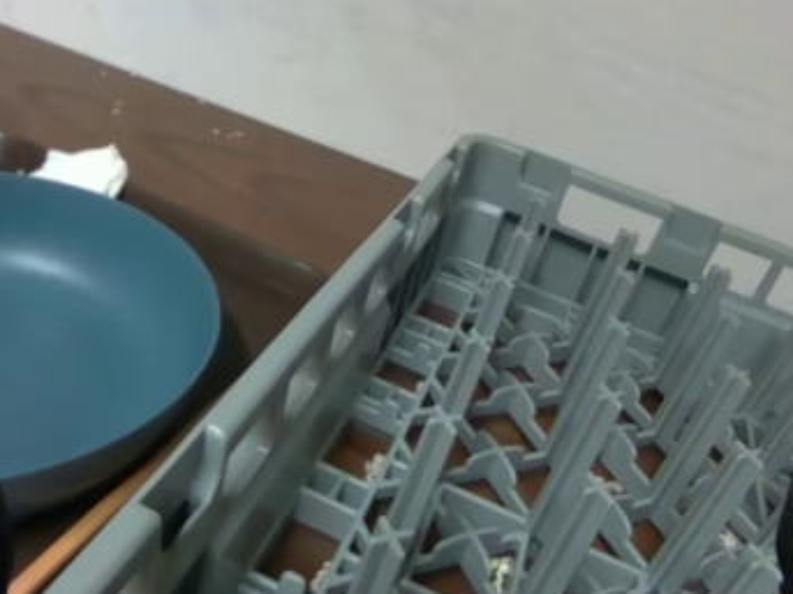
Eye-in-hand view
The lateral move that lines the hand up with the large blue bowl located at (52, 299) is one hundred seventy-one millimetres left.
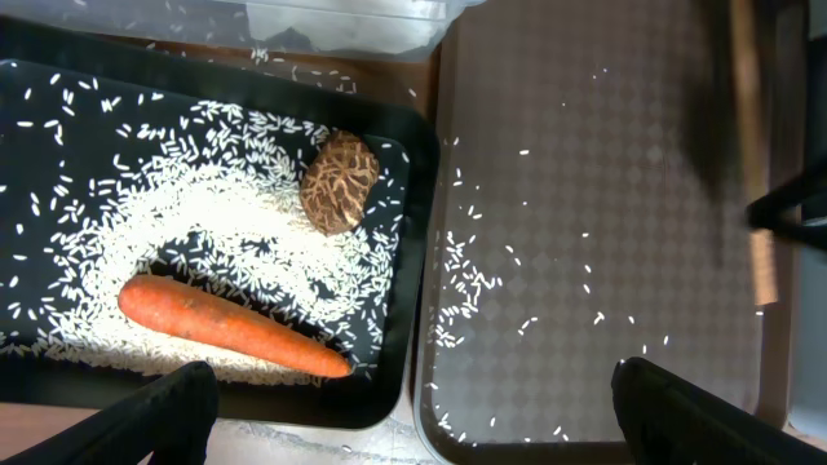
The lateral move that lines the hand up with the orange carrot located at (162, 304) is one hundred thirty-eight millimetres left.
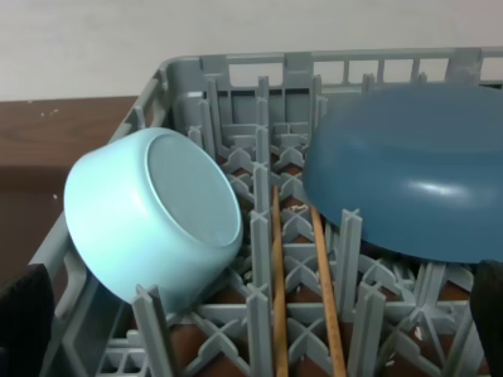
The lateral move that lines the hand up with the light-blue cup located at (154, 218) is fifty-eight millimetres left.
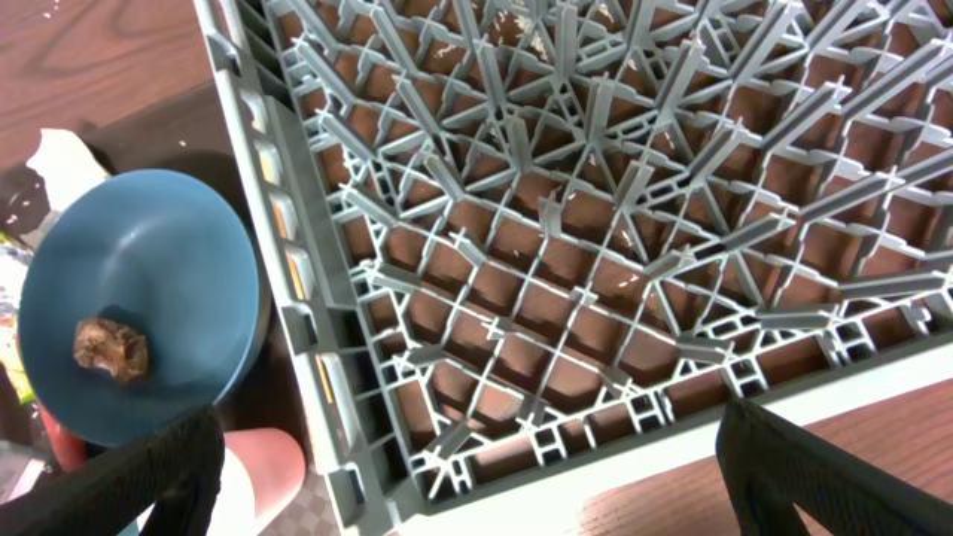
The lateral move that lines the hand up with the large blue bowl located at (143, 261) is two hundred seventy-seven millimetres left.
